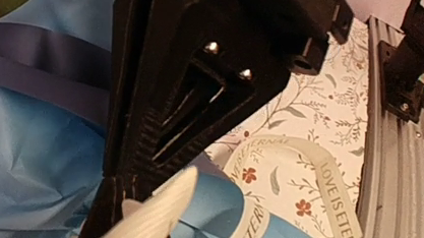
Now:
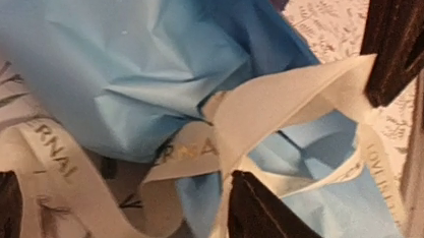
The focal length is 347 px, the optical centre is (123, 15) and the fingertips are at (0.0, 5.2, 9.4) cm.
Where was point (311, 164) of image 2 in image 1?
out of view
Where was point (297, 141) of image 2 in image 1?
[190, 222]
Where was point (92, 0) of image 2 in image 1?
out of view
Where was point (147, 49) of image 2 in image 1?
[13, 185]
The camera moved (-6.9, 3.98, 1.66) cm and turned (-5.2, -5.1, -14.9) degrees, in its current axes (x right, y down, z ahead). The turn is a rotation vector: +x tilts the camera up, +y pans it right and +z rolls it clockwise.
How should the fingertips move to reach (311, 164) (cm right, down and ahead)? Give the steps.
Match in image 1: out of view, so can't triangulate
Depth ≈ 14.9 cm
Right of the camera ≈ 9.6 cm
Down from the camera ≈ 7.6 cm
Offset = (right, down, depth) - fingertips = (9.6, 7.6, 14.9) - (0.0, 5.2, 9.4) = (9.6, 2.4, 5.5) cm
Is that point where the fingertips would close? no
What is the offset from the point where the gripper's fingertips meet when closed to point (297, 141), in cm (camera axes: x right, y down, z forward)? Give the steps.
Match in image 1: (190, 222)
Lens distortion: too large to triangulate
Depth ≈ 15.9 cm
Right of the camera ≈ 9.2 cm
Down from the camera ≈ 6.6 cm
Offset = (right, down, depth) - fingertips = (9.2, 6.6, 15.9) - (0.0, 5.2, 9.4) = (9.2, 1.4, 6.5) cm
Is that point where the fingertips would close? no
